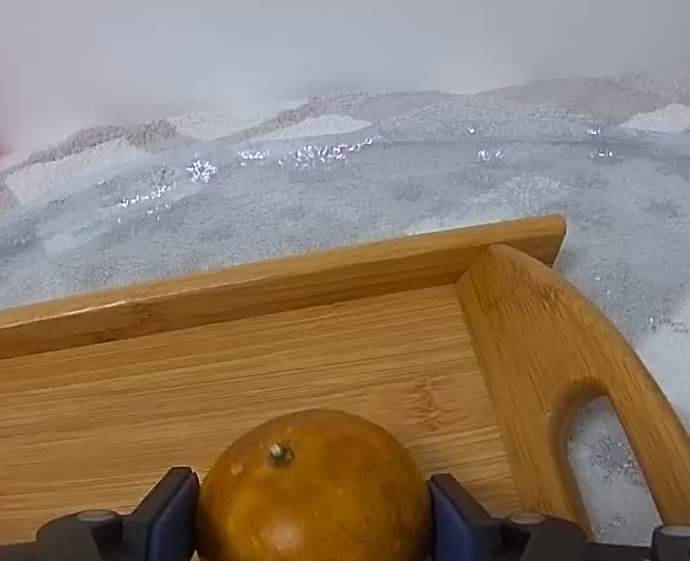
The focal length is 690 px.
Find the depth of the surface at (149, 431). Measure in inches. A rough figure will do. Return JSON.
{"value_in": 8}

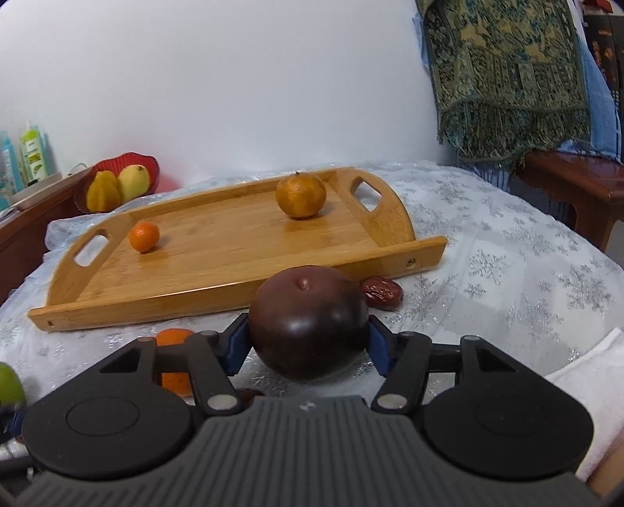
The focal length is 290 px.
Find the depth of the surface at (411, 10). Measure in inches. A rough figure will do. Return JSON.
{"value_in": 21}

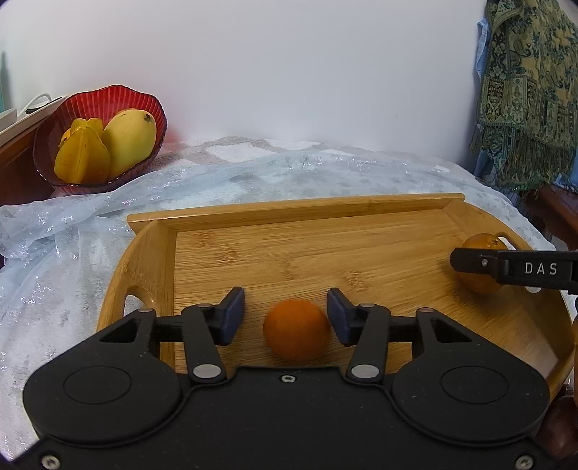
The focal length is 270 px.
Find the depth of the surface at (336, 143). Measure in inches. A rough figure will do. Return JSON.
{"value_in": 22}

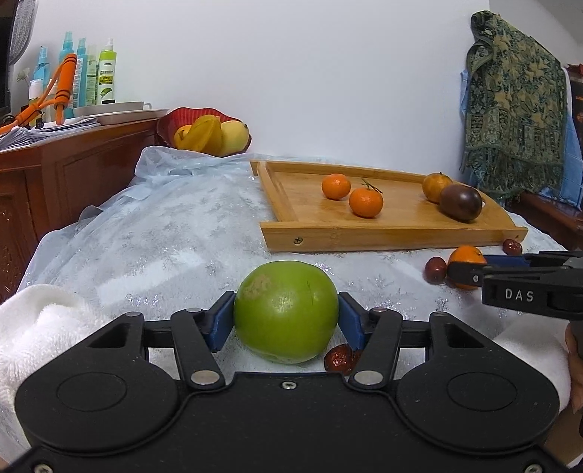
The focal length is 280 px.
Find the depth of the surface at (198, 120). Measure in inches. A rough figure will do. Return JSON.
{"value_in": 20}

